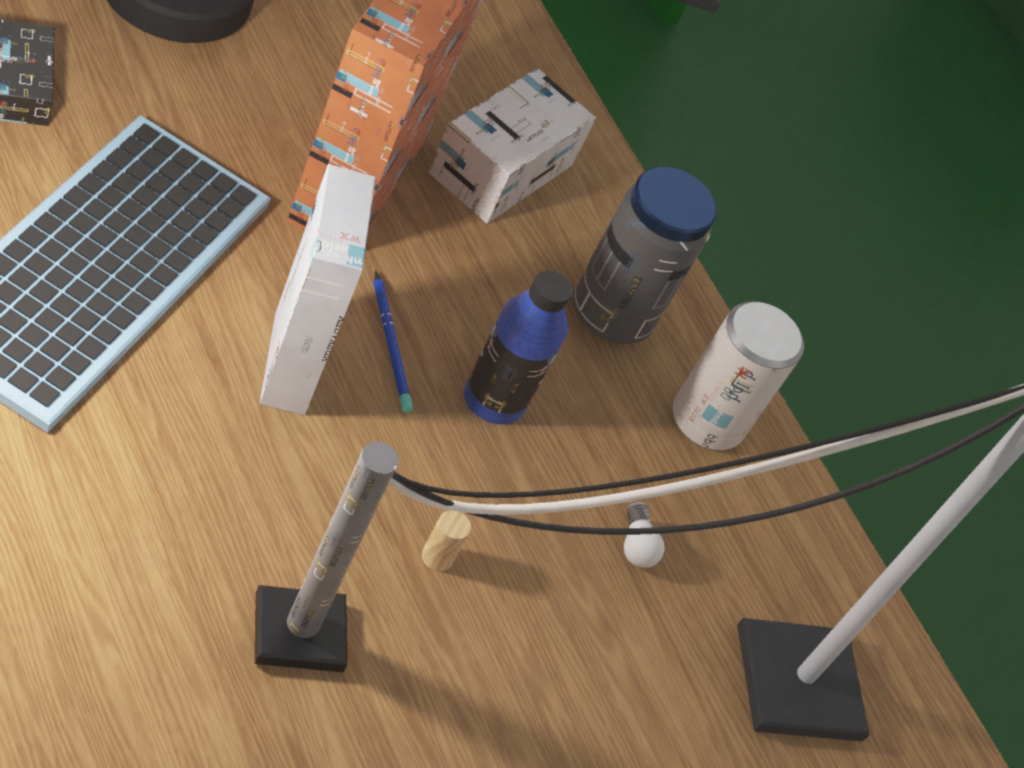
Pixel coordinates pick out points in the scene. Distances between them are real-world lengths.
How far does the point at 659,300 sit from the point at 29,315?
0.501 m

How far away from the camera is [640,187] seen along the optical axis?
150.4 centimetres

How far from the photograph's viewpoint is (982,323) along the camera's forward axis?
315.3 centimetres

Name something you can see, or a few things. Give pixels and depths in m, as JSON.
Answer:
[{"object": "box", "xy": [511, 145], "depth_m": 1.613}, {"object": "can", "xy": [737, 375], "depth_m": 1.488}]

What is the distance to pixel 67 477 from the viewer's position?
1353 millimetres

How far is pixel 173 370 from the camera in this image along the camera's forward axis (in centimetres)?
143.9

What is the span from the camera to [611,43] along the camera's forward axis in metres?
3.285

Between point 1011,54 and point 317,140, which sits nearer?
point 317,140

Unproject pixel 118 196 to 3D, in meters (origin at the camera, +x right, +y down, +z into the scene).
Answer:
(-0.311, -0.148, 1.502)

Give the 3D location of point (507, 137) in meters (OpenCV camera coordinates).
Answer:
(-0.004, -0.210, 1.617)

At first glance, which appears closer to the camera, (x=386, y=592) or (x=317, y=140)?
(x=386, y=592)

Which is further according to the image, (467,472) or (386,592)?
(467,472)

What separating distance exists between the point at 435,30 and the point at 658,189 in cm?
22.1

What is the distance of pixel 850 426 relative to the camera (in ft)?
9.559

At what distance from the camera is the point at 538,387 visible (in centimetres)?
149.6

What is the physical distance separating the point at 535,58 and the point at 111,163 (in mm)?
453

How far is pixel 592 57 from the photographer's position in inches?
127.81

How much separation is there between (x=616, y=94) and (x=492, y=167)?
64.95 inches
